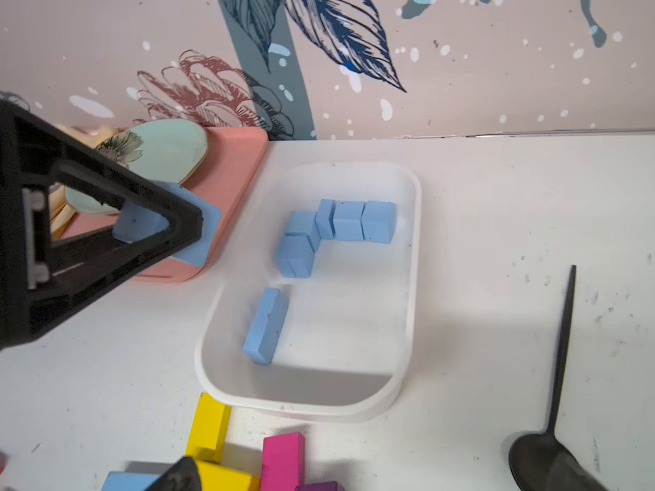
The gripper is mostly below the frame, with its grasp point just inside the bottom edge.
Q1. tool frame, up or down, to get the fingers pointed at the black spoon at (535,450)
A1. down

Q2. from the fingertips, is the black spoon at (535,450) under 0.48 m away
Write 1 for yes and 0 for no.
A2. 1

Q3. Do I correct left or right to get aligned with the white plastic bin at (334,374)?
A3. left

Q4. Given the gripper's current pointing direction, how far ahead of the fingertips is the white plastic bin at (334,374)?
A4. around 17.3 cm

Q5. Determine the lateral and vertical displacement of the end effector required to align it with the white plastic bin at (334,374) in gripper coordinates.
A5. left 3.7 cm / down 12.0 cm

